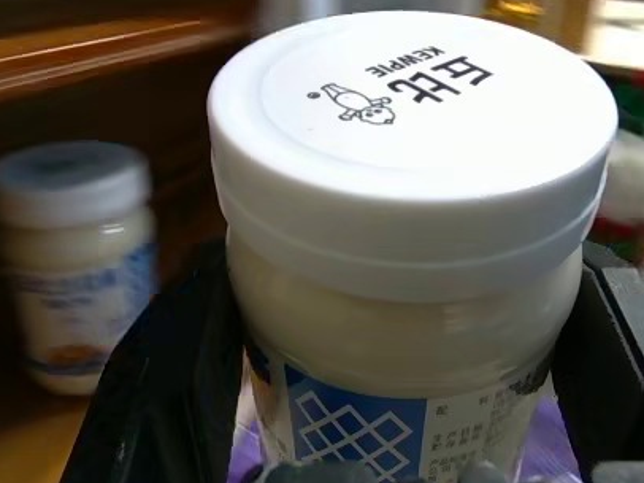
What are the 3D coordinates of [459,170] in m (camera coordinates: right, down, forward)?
(0.014, -0.007, 0.063)

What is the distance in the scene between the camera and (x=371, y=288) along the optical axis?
6.6 centimetres

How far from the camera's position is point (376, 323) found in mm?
71

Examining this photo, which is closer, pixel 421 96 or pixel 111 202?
pixel 421 96

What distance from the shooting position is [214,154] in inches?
2.93

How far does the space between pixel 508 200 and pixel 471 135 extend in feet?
0.04

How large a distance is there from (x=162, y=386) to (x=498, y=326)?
0.04 m

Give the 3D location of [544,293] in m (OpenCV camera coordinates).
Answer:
(0.027, 0.006, 0.074)

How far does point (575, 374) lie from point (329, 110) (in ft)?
0.17

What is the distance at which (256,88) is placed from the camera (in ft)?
0.26

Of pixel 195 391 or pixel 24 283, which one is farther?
pixel 24 283

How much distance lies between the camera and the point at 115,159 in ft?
0.81

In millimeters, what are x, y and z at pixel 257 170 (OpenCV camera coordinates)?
(-7, -8, 65)

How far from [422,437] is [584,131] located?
45 mm

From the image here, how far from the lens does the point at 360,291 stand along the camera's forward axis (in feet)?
0.22

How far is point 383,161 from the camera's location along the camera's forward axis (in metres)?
0.07

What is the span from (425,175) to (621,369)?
3.5cm

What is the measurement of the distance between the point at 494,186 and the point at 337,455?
0.160ft

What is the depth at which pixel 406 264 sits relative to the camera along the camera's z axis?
6.4cm

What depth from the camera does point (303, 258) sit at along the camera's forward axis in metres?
0.07
